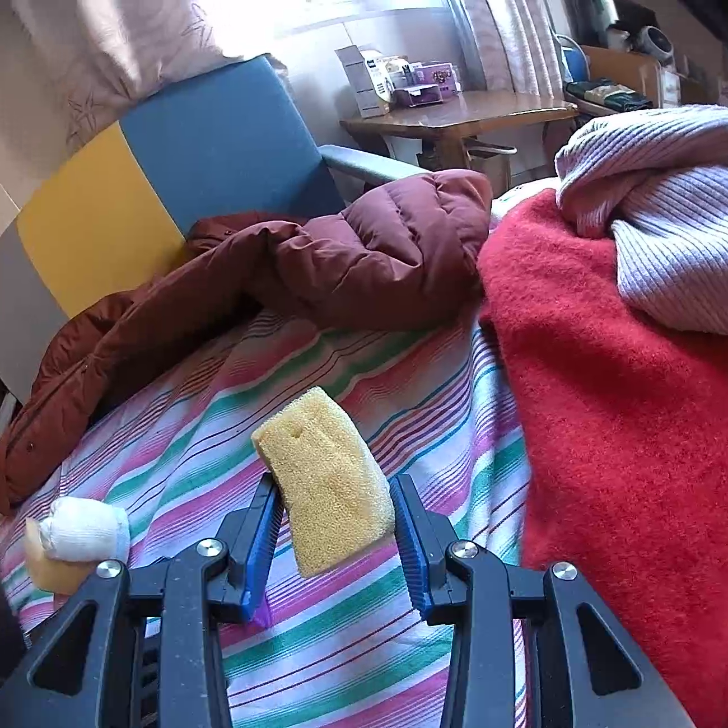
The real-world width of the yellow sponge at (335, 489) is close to 3.0 cm.
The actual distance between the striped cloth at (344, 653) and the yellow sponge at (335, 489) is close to 12.0 cm.
